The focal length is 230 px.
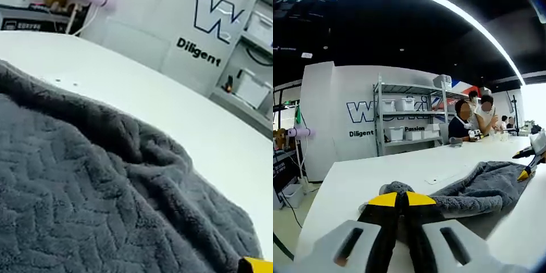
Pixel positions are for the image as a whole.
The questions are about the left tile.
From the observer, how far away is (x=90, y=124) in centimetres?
25.3

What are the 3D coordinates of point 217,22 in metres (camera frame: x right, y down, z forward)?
(0.883, -1.230, 2.146)

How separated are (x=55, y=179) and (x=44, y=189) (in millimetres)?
17

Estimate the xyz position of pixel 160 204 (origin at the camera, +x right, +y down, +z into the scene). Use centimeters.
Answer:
(2.3, 6.4, 20.7)

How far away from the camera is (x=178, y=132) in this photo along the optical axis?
42.7 cm

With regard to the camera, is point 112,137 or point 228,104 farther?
point 228,104

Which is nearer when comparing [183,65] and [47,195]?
[47,195]

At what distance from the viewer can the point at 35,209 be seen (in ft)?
0.50

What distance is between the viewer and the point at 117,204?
18.9 cm

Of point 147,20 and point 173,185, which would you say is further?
point 147,20

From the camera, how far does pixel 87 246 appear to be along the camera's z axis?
0.472ft

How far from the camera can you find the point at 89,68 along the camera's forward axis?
0.57 metres

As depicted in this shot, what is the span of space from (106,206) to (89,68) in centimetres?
46.9

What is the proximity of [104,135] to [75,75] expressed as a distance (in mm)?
283

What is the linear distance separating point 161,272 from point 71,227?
0.07 metres

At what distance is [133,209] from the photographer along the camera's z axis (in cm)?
18.8

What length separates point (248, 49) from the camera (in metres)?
2.09

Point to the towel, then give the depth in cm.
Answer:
(60, 197), 17.2 cm
